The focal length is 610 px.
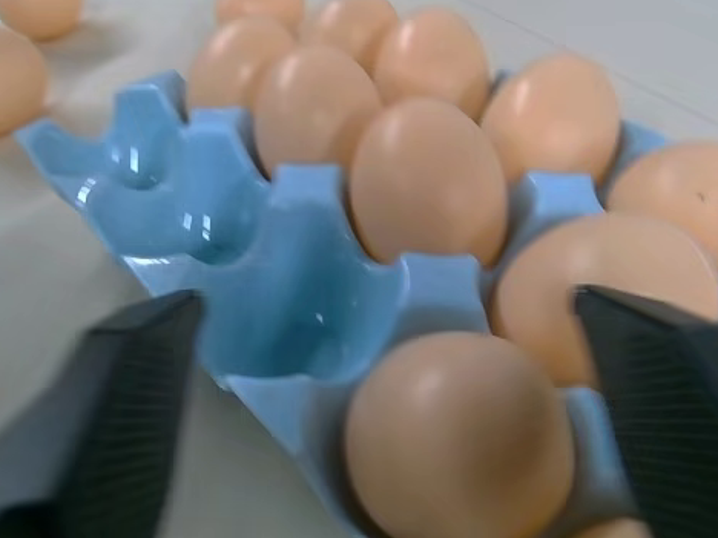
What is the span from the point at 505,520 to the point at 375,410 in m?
0.029

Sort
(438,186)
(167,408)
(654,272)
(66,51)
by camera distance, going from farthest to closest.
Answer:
(66,51) → (438,186) → (654,272) → (167,408)

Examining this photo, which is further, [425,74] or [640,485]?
[425,74]

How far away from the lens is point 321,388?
0.124 metres

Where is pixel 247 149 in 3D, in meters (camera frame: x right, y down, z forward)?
(-0.036, -0.038, 0.193)

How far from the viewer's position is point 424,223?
15.9 cm

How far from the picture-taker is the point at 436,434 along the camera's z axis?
0.341 ft

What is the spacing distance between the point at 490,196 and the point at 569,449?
7.6 cm

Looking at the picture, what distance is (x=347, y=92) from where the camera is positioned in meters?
0.190

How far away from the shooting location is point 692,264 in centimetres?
13.6

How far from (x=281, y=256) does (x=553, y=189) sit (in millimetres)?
77

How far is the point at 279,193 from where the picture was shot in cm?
16.6

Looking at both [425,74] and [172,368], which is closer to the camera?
[172,368]

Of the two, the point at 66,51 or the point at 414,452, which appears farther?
the point at 66,51

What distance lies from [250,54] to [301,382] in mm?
139

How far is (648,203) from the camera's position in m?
0.157

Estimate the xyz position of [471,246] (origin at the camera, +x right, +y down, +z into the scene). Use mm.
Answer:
(29, -6, 158)

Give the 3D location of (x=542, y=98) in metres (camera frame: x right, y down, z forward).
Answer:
(0.058, -0.054, 0.192)

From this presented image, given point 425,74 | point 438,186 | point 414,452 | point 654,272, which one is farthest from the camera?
point 425,74

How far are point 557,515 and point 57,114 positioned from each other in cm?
26.3

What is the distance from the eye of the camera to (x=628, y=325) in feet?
0.286

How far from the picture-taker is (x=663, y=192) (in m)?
0.156
